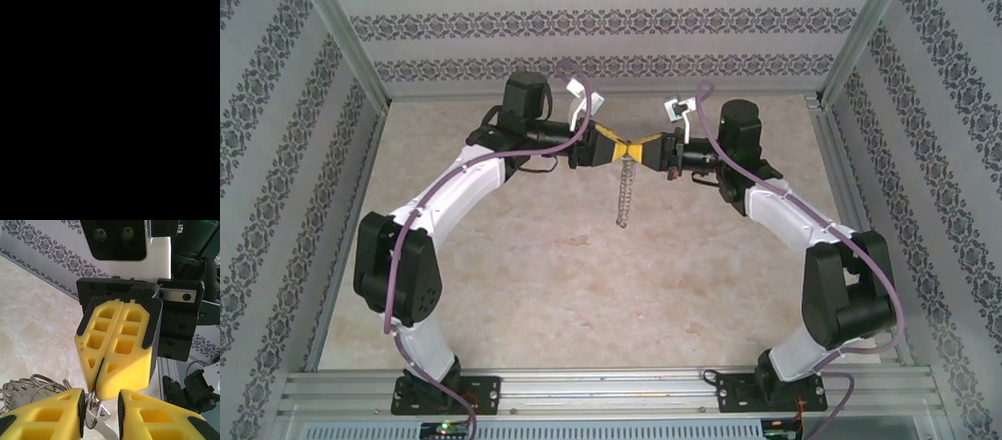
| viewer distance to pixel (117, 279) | 0.15 metres |
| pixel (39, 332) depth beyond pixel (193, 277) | 0.24 metres |
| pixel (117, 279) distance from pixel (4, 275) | 0.50 metres |
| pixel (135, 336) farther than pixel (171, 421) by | 0.05 metres |
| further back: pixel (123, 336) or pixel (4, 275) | pixel (4, 275) |
